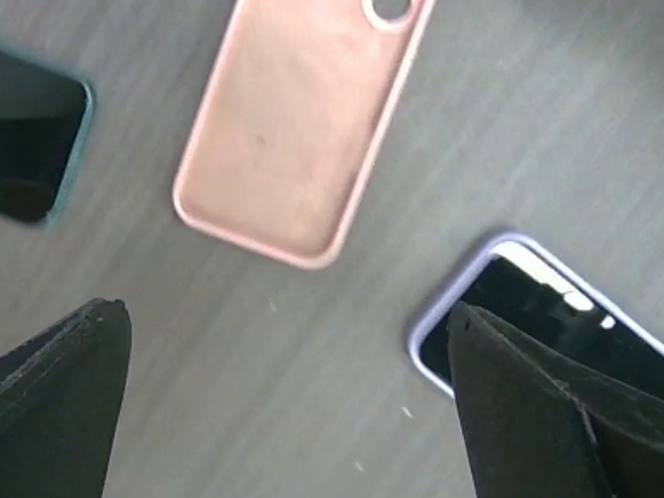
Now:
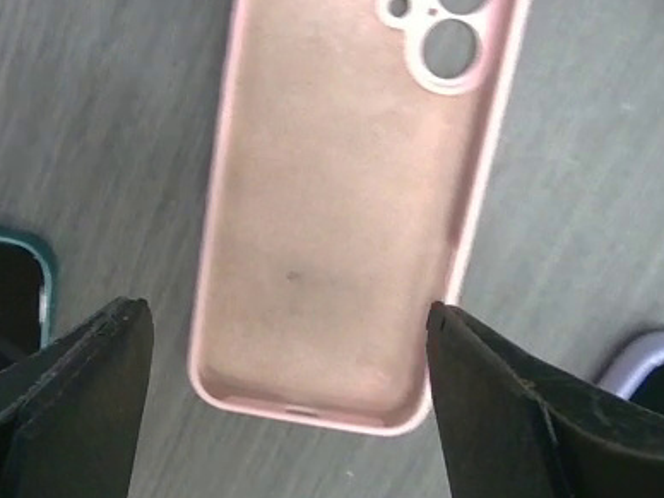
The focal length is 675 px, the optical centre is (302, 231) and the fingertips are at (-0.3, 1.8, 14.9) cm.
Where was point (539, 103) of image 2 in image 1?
[445, 51]
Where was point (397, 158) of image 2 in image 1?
[345, 68]
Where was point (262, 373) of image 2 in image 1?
[225, 208]
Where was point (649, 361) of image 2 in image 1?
[499, 247]
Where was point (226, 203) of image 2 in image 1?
[223, 79]
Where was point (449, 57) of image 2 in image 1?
[390, 7]
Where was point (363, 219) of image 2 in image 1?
[315, 107]
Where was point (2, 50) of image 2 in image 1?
out of view
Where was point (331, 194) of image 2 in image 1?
[296, 85]
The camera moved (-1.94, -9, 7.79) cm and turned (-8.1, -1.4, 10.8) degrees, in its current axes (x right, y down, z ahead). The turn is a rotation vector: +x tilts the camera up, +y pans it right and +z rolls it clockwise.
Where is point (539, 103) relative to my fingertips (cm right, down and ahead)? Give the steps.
Match in image 1: (445, 51)
Lens distortion: small
With the camera's turn undone = (445, 51) rotated by (8.1, 1.4, -10.8) degrees = (423, -84)
Parallax in y = -84 - 103 = -187 px
Pixels from centre = -84 - 231 = -315 px
Depth = (focal length · move down - pixels from centre · move ahead) / parallax = (675 · (-9) - (-315) · 7.79) / (-187) = (-6075 - (-2453.85)) / (-187) = -3621.15 / (-187) = 19.4 cm
Right of the camera = (x - centre x) · depth / focal length = (539 - 302) · 19.4 / 675 = 6.8 cm
Down from the camera = (y - centre y) · depth / focal length = (103 - 231) · 19.4 / 675 = -3.7 cm
Offset = (right, down, depth) - fingertips = (6.8, -3.7, 19.4) - (-0.3, 1.8, 14.9) = (7.1, -5.5, 4.5) cm
Between the fingers? no
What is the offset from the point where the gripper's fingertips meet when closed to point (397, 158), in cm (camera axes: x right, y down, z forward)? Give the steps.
Match in image 1: (345, 68)
Lens distortion: small
With the camera's turn undone = (345, 68) rotated by (8.1, 1.4, -10.8) degrees = (322, -44)
Parallax in y = -44 - 158 = -202 px
Pixels from centre = -44 - 231 = -275 px
Depth = (focal length · move down - pixels from centre · move ahead) / parallax = (675 · (-9) - (-275) · 7.79) / (-202) = (-6075 - (-2142.25)) / (-202) = -3932.75 / (-202) = 19.5 cm
Right of the camera = (x - centre x) · depth / focal length = (397 - 302) · 19.5 / 675 = 2.7 cm
Down from the camera = (y - centre y) · depth / focal length = (158 - 231) · 19.5 / 675 = -2.1 cm
Offset = (right, down, depth) - fingertips = (2.7, -2.1, 19.5) - (-0.3, 1.8, 14.9) = (3.0, -3.9, 4.6) cm
Between the fingers? no
